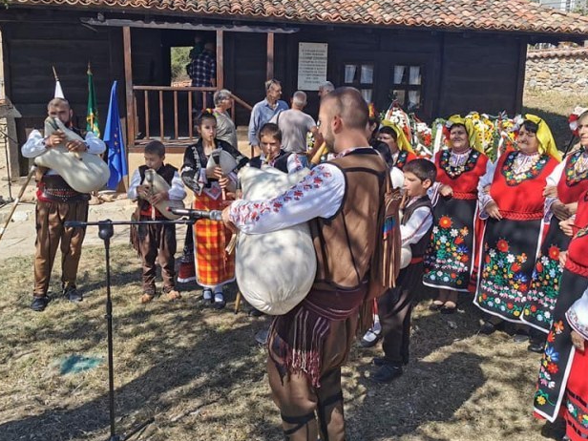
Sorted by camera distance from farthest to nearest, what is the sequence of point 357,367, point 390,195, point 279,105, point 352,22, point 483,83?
point 483,83
point 352,22
point 279,105
point 357,367
point 390,195

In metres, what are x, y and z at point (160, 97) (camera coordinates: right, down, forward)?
(-2.34, -2.16, 9.53)

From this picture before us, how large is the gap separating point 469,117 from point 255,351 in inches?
114

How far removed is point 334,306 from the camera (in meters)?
2.44

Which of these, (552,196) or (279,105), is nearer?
(552,196)

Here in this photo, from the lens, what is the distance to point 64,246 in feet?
16.9

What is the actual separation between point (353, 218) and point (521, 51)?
1156cm

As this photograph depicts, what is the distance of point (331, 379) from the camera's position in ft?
9.12

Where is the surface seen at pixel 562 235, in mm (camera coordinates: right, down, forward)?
(2030, 110, 4116)

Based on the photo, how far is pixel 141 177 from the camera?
5048 millimetres

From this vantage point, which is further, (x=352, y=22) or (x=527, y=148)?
(x=352, y=22)

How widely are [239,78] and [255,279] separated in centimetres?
966

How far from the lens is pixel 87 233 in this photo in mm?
7595

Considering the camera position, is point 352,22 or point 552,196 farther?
point 352,22

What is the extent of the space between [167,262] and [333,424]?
9.82ft

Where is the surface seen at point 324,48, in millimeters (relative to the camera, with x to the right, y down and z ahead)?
(628, -3604, 11248)

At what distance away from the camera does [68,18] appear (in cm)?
968

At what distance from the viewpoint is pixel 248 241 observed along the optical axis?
2320mm

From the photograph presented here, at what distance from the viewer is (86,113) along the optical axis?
11.0m

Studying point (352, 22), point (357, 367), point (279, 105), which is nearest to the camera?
point (357, 367)

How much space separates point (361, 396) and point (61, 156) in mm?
3146

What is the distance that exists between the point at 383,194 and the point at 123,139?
8.64 meters

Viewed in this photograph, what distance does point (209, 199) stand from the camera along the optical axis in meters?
5.02
